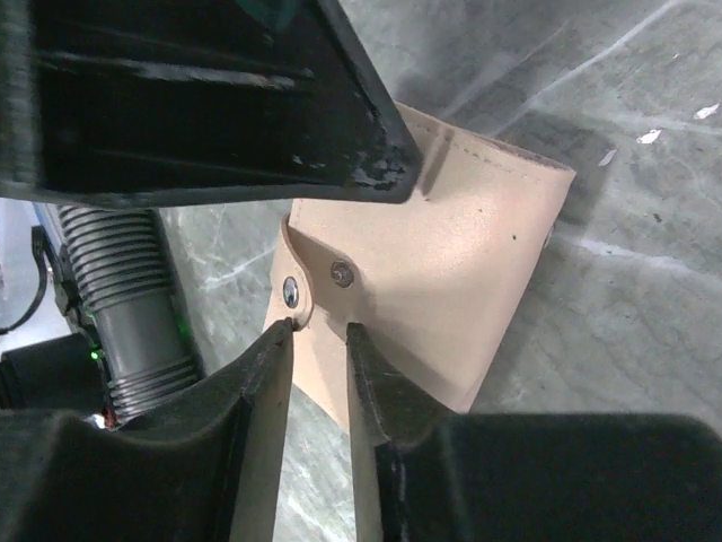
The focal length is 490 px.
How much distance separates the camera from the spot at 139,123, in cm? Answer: 8.7 centimetres
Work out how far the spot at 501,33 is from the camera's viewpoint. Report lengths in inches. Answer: 4.9 inches
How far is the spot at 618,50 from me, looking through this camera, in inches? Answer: 4.2 inches
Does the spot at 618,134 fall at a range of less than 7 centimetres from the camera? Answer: No
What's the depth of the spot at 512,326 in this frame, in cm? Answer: 13.8 centimetres
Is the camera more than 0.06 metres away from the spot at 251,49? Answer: Yes
